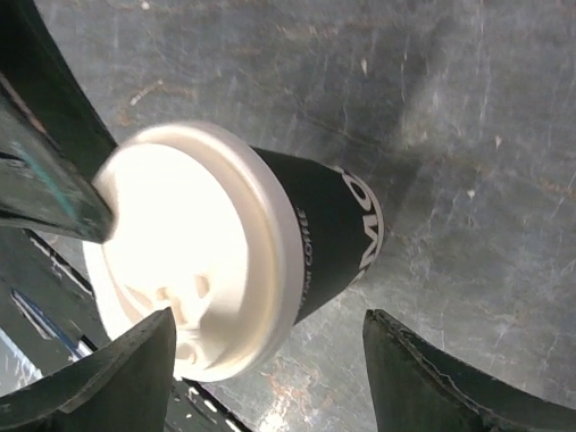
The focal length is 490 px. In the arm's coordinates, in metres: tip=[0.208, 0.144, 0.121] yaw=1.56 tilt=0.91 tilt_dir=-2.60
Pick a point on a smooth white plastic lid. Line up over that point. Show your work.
Smooth white plastic lid: at (200, 251)
Spot straight below the gripper: (271, 318)
Error right in the picture ≈ -0.020 m
Error up in the picture ≈ 0.020 m
Picture right, in the arm's axes = (cos(yaw), sin(yaw)) = (cos(1.56), sin(1.56)) = (0.011, 1.000)
Picture up, in the arm's axes = (-sin(yaw), cos(yaw)) = (-1.000, 0.011)
Move = error right * picture right + error up * picture up = -0.020 * (0.011, 1.000) + 0.020 * (-1.000, 0.011) = (-0.020, -0.020) m
New position = tip + move = (0.208, 0.144) + (-0.020, -0.020) = (0.188, 0.124) m
Length of the move = sqrt((-0.020)^2 + (-0.020)^2) = 0.028 m
Lined up before the move (within 0.02 m)? 0.028 >= 0.02, so no
